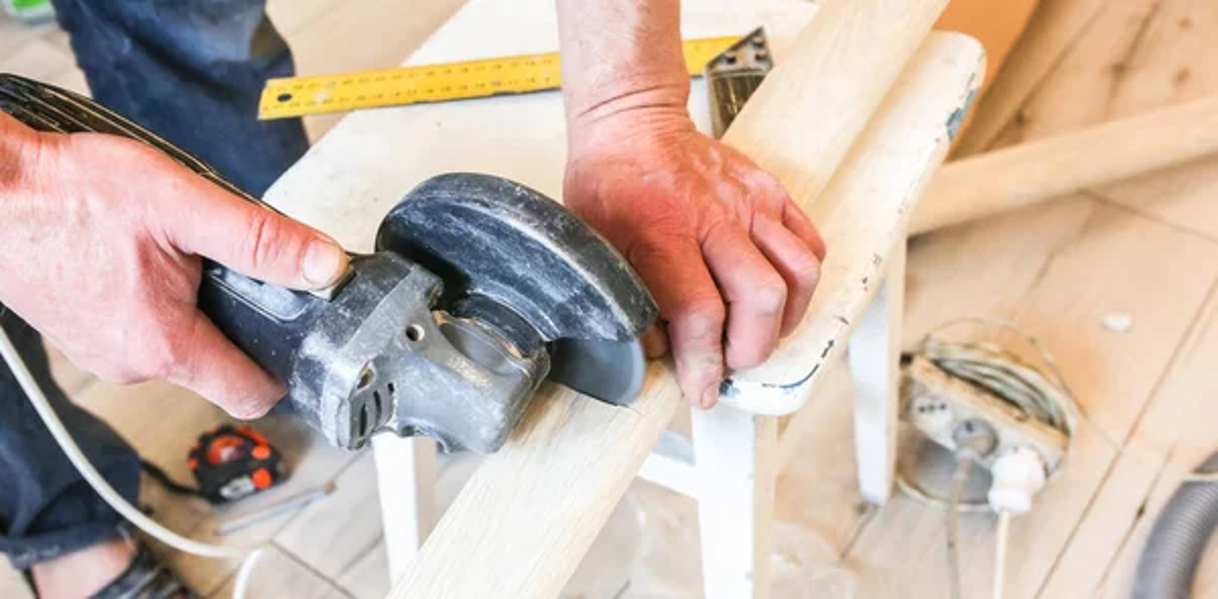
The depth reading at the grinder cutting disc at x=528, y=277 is 747 millimeters.
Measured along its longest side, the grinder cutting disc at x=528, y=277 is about 131 millimeters.
